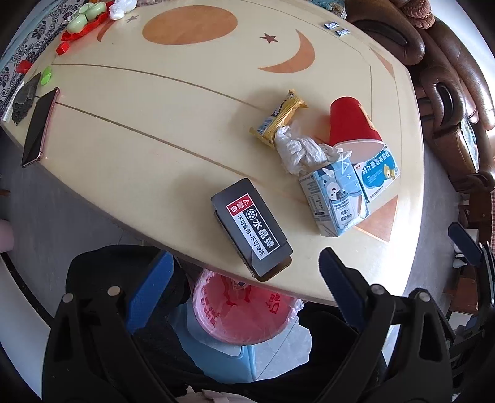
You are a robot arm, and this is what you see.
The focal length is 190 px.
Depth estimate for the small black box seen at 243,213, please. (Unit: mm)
200
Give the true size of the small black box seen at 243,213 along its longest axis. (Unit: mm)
108
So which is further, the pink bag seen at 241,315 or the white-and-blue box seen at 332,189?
pink bag
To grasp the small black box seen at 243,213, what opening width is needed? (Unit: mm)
51
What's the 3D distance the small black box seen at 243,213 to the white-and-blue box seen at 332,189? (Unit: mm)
106
